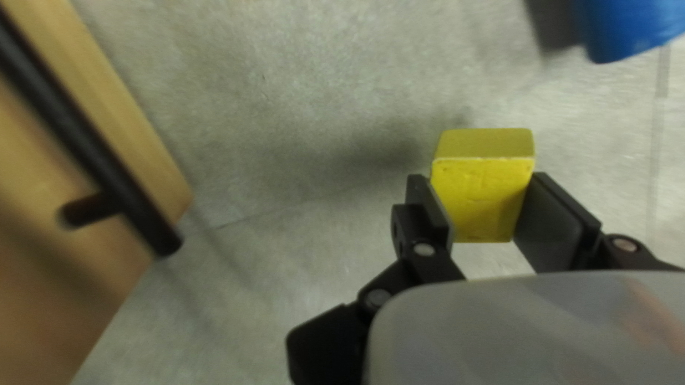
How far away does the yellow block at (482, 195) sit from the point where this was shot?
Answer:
about 145 mm
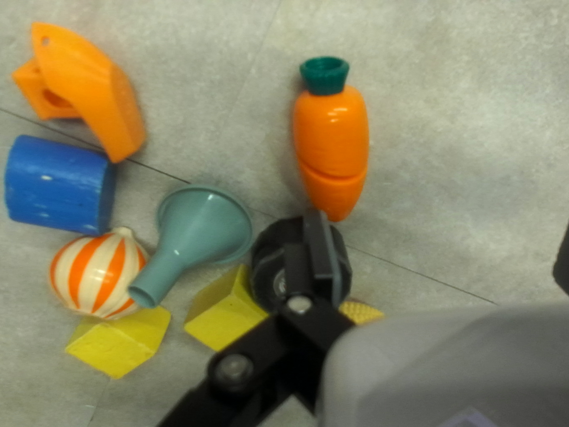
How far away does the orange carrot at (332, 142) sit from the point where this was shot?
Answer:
about 183 mm
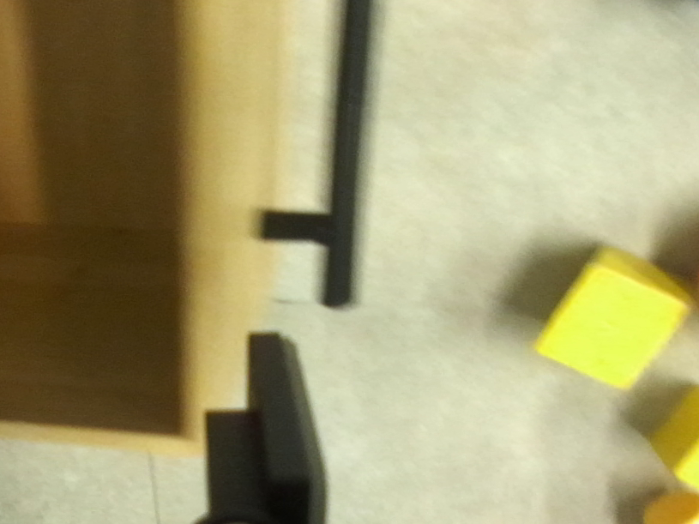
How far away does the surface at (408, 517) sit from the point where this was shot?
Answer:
about 432 mm
